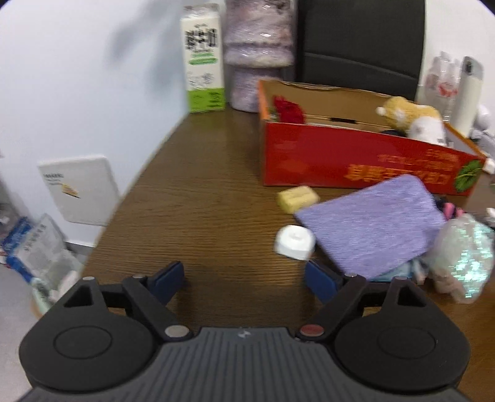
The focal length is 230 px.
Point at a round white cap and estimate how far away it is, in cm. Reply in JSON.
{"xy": [294, 242], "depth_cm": 17.0}
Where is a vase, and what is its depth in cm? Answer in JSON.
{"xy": [258, 56], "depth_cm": 33.9}
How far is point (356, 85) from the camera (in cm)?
36.5
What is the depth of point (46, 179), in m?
0.719
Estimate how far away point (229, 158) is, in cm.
29.0
